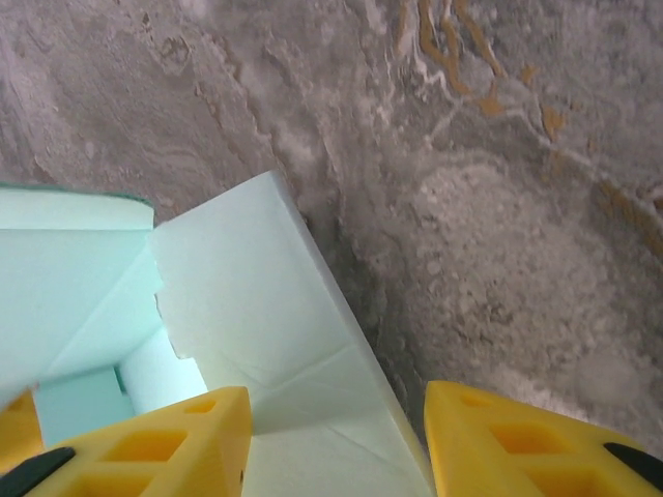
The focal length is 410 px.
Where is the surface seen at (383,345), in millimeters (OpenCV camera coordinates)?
(16, 30, 126)

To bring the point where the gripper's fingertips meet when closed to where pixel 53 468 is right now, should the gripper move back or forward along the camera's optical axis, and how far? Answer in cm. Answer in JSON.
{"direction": "back", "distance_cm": 3.3}

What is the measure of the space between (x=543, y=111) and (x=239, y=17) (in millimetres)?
117

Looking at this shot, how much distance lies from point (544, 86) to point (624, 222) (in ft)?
0.12

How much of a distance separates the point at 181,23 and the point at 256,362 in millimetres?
154

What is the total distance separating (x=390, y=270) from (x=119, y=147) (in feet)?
0.56

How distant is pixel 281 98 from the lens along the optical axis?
14.3 centimetres

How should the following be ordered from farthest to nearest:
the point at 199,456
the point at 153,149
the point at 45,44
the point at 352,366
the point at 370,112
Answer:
the point at 45,44
the point at 153,149
the point at 370,112
the point at 352,366
the point at 199,456

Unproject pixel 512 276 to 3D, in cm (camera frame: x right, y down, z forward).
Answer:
(4.5, 0.7, 10.2)

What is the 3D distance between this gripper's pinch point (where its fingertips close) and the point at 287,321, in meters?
0.02

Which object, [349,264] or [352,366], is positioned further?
[349,264]

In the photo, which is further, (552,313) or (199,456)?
(552,313)

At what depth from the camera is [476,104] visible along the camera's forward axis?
10.4cm

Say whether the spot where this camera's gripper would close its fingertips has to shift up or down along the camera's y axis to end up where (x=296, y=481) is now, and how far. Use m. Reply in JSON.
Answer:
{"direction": "down", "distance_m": 0.020}

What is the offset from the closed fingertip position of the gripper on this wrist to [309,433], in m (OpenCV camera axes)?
(-0.007, 0.008, 0.000)

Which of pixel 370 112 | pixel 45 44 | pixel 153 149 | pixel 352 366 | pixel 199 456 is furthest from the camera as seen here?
pixel 45 44

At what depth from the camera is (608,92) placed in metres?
0.09

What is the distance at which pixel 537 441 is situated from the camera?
7.2 cm

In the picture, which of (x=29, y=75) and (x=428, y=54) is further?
(x=29, y=75)

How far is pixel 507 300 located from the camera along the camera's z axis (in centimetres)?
10.3

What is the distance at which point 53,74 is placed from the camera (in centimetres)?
25.5

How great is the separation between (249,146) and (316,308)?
0.278 feet

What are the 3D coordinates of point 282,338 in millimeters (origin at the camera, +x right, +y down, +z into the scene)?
(-12, 21, 96)

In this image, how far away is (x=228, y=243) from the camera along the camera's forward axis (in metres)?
0.10

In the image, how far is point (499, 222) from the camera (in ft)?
0.34

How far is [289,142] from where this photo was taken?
14.3 cm

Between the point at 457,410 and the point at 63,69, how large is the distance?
0.952 ft
